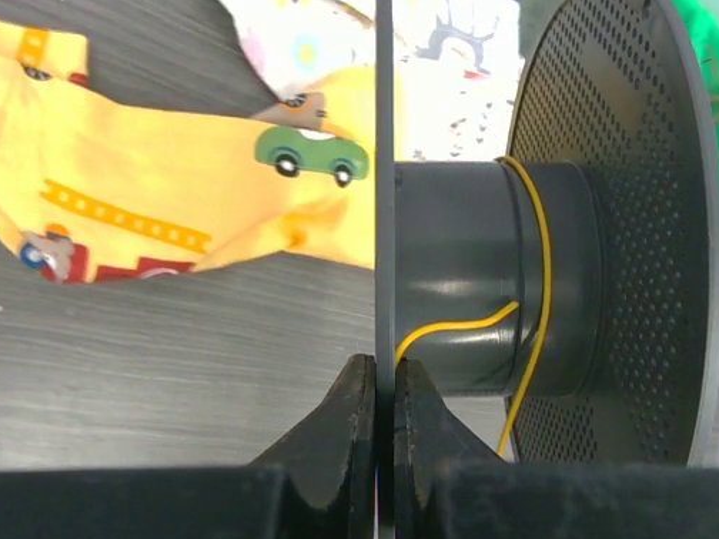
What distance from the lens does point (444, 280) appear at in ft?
0.532

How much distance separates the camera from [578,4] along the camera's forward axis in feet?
0.597

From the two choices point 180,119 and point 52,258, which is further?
point 180,119

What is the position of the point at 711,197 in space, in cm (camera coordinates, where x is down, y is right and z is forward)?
(-1.4, 6.9, 11.7)

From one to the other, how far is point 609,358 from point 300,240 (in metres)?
0.307

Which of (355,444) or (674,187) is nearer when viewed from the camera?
(355,444)

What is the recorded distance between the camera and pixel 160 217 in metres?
0.376

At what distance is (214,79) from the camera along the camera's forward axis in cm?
42.8

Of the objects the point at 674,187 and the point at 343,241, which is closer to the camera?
the point at 674,187

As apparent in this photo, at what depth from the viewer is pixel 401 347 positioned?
0.524 ft

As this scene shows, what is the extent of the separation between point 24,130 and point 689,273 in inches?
13.46

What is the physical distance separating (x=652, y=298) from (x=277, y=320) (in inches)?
13.24

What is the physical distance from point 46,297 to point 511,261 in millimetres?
308

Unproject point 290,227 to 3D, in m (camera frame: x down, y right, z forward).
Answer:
(-0.029, -0.048, 0.437)

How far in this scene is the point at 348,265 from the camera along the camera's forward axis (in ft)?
1.570

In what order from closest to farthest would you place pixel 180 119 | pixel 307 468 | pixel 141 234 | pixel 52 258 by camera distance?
pixel 307 468 → pixel 52 258 → pixel 141 234 → pixel 180 119

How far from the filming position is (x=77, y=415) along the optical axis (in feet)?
1.244

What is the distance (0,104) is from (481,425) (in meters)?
0.426

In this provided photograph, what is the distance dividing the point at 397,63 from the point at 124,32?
0.193 m

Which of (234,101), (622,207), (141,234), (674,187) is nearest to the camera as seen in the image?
(674,187)

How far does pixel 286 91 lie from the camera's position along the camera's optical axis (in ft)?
1.449

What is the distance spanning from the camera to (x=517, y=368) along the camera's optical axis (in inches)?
6.79

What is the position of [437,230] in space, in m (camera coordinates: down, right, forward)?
(-0.010, 0.021, 0.164)
